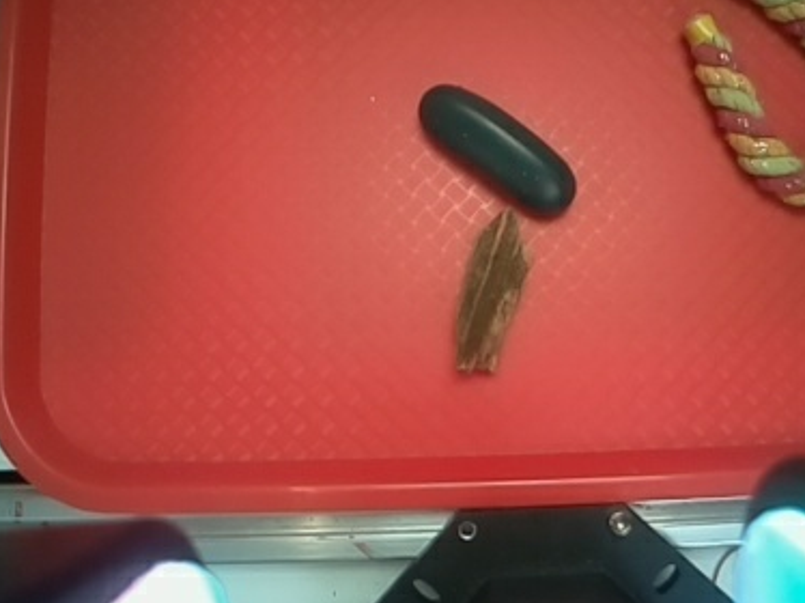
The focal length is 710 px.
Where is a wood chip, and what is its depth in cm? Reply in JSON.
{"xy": [493, 289], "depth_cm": 28.2}
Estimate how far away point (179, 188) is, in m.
0.294
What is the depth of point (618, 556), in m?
0.268
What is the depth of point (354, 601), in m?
0.286
